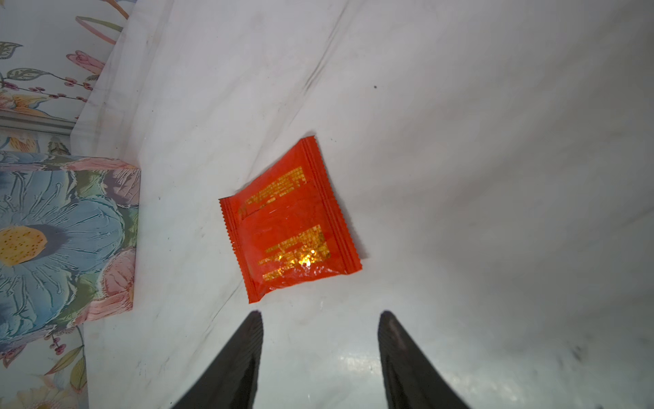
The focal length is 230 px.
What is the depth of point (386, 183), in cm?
12.9
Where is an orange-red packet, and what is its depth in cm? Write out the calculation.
Pixel: (290, 226)
Edges: (270, 167), (304, 281)
Size in pixels = sqrt((304 - 270)^2 + (281 - 167)^2) = 119 px
True size: about 7.7 cm
Distance = focal length * true size / size in pixels = 230 * 7.7 / 119 = 14.9 cm
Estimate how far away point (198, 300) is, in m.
0.244
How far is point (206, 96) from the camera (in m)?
0.232
